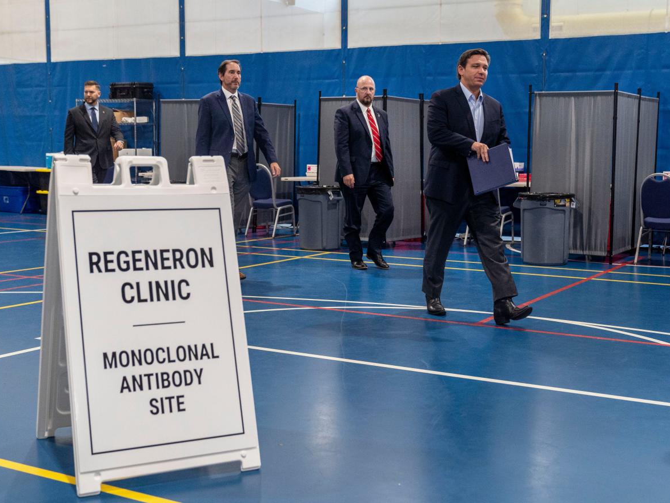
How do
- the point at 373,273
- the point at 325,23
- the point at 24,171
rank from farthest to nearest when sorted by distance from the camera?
the point at 24,171 > the point at 325,23 > the point at 373,273

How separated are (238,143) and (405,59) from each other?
606 centimetres

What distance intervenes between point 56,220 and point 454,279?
552 centimetres

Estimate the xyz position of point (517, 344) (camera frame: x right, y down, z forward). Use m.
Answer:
(1.16, 0.59, 5.33)

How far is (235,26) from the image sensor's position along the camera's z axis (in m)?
14.6

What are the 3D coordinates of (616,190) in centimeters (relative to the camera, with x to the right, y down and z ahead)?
(328, -71, 979)

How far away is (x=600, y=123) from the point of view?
9.64m

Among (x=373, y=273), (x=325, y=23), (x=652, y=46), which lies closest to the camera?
(x=373, y=273)

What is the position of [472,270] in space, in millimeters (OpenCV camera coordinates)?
(1453, 197, 8892)

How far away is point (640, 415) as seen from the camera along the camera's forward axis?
3.89m

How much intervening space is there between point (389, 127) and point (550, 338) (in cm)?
595

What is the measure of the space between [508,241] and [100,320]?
9.24 meters

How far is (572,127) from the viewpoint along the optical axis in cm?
980

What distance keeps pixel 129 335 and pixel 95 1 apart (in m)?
14.6

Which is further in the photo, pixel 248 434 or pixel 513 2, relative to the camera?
pixel 513 2

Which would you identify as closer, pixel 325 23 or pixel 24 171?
pixel 325 23

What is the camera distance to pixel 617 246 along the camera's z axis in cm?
1001

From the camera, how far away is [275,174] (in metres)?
7.29

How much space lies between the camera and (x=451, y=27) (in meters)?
12.6

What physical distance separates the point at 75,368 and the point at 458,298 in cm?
456

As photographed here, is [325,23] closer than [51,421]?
No

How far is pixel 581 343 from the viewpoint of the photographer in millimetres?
5397

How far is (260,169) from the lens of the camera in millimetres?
11978
